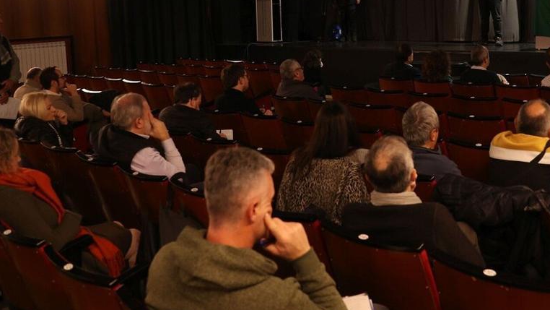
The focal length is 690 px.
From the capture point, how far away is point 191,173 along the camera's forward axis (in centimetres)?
406

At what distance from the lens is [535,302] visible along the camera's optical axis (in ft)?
6.06

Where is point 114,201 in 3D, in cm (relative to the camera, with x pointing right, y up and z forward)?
(-85, -24, 374)

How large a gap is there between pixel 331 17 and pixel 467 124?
8844 millimetres

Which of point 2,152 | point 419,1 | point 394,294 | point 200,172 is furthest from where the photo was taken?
point 419,1

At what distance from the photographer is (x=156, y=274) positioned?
1.86m

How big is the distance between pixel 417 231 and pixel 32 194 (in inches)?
66.7

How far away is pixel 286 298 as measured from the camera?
1695 mm

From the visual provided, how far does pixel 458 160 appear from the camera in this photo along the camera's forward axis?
3.77 meters

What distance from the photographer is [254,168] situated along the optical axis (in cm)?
181

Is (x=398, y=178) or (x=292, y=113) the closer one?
(x=398, y=178)

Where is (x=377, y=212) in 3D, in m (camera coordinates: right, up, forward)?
(0.35, -0.20, 2.40)

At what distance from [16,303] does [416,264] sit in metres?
1.69

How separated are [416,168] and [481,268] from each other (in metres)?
1.19

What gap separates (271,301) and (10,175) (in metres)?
1.78

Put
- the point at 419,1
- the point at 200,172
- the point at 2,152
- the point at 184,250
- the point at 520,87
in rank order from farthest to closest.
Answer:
1. the point at 419,1
2. the point at 520,87
3. the point at 200,172
4. the point at 2,152
5. the point at 184,250

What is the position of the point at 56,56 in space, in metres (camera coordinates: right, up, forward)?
(-3.63, 1.64, 11.78)

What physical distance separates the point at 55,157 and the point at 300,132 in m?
1.62

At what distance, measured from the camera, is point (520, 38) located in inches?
455

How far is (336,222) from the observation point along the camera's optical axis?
3026 mm

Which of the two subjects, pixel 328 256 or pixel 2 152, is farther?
pixel 2 152

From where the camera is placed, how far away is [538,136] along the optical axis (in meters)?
3.11

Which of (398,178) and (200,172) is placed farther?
(200,172)
